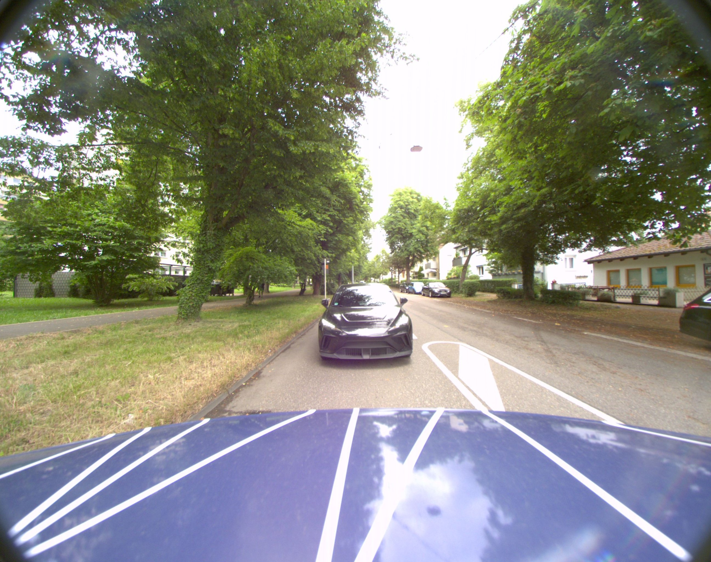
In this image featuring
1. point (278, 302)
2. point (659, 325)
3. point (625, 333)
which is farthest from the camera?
point (278, 302)

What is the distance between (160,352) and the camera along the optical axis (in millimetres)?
5026

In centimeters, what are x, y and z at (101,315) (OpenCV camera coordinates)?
(-1041, 128, 1016)

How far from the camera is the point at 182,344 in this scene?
571 centimetres

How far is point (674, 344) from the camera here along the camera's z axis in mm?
6058

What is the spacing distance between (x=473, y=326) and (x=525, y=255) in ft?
27.0

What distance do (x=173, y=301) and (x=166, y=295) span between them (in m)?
4.56

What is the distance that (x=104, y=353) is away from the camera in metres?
5.05

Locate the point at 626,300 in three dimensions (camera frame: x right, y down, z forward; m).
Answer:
(16.05, 1.01, 14.84)

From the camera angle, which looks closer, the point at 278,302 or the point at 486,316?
the point at 486,316

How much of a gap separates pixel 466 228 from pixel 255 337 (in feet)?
40.4

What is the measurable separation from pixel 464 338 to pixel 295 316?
6965 millimetres

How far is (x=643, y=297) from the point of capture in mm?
12747

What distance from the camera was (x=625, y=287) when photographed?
15.9m

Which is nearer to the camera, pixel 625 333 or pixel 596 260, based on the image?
pixel 625 333

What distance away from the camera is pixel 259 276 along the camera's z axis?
10.3 meters

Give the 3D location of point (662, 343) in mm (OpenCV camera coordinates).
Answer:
(7588, 1481, 6197)

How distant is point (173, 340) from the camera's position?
613 cm

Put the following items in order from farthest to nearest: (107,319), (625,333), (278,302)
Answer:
(278,302)
(107,319)
(625,333)

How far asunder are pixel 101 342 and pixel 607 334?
43.7 feet

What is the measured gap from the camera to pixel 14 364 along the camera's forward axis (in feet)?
14.4

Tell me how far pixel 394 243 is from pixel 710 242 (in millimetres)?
28678

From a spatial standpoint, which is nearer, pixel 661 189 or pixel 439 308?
pixel 661 189
